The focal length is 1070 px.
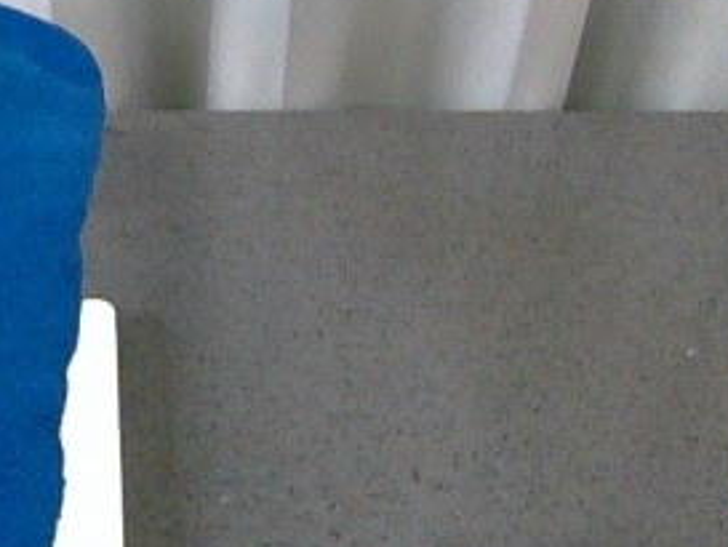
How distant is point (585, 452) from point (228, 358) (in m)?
0.163

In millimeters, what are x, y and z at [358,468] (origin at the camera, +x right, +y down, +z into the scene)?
(-4, 81, 465)

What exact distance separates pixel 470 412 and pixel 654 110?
344 millimetres

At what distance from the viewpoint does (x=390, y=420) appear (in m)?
0.490

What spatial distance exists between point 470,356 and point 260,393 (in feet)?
0.347

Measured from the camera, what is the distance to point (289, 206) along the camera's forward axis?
613 millimetres

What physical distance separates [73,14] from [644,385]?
373mm

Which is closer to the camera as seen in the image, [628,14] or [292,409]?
[292,409]

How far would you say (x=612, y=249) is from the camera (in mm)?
617

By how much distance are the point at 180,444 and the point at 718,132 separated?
0.452 meters

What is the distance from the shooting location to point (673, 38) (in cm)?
73.2

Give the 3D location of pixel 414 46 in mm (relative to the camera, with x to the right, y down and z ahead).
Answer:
(33, -152, 713)

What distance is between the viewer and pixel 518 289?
22.71 inches

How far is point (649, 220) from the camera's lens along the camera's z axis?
64.7cm

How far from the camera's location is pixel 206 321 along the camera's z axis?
525mm

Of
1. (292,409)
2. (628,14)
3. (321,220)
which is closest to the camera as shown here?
(292,409)

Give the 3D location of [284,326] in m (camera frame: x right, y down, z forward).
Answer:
(-0.040, 0.025, 0.529)

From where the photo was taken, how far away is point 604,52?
0.749 m

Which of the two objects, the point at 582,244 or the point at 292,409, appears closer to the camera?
the point at 292,409

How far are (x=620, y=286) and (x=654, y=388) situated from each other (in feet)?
0.248

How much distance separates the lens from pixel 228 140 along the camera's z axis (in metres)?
0.668

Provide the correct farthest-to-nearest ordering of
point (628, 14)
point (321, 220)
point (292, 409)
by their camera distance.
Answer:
point (628, 14) > point (321, 220) > point (292, 409)
